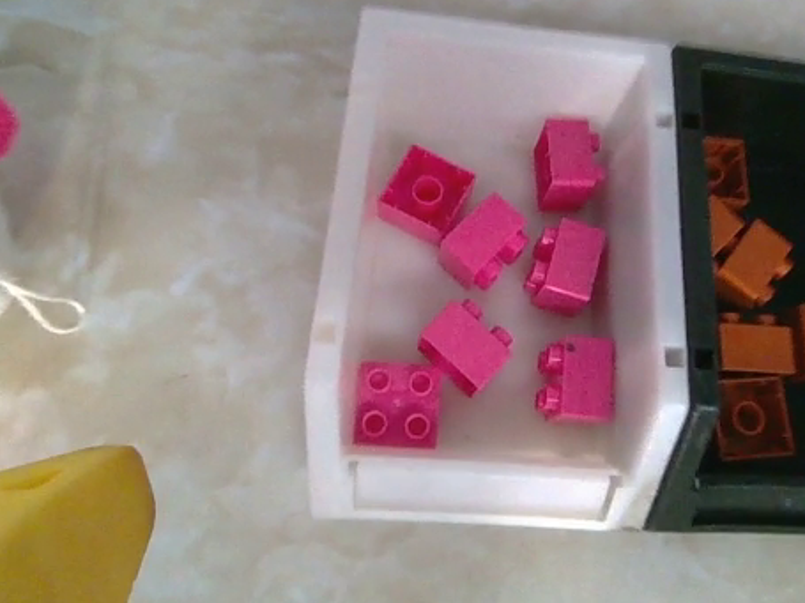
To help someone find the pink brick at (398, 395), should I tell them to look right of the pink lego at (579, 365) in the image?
no
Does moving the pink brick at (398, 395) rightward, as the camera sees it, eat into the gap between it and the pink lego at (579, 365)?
yes
